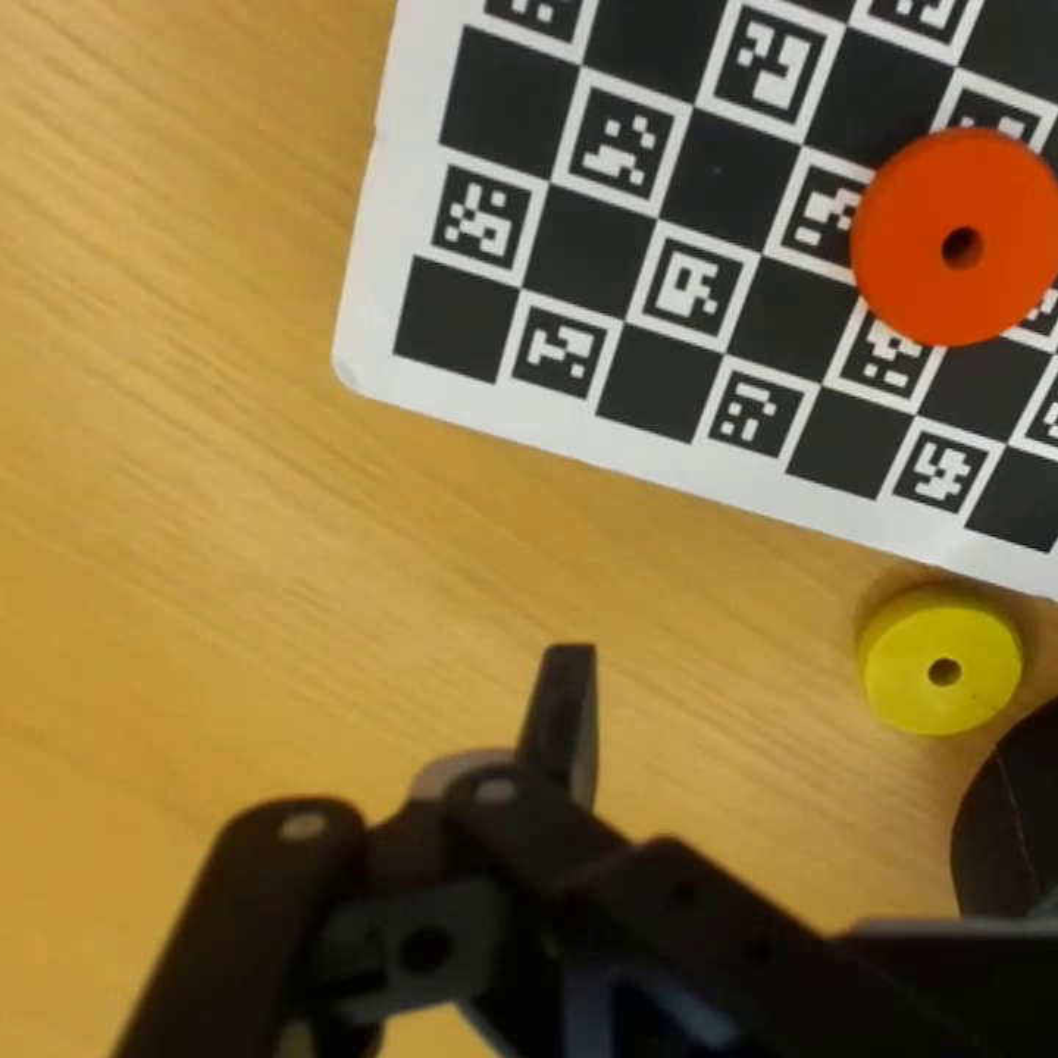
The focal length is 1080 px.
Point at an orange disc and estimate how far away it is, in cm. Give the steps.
Location: (958, 229)
Opposite edges: (886, 165), (1032, 310)
Size in pixels = √((1032 − 886)² + (310 − 165)²) = 206 px
True size ≈ 3.6 cm
Depth = focal length × true size / size in pixels = 1080 × 3.6 / 206 = 18.9 cm
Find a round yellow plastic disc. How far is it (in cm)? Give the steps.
Location: (939, 644)
Opposite edges: (861, 673), (1021, 647)
Size in pixels = √((1021 − 861)² + (673 − 647)²) = 162 px
True size ≈ 3.5 cm
Depth = focal length × true size / size in pixels = 1080 × 3.5 / 162 = 23.3 cm
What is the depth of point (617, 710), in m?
0.264
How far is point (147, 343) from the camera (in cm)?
22.6
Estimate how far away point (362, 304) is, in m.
0.198
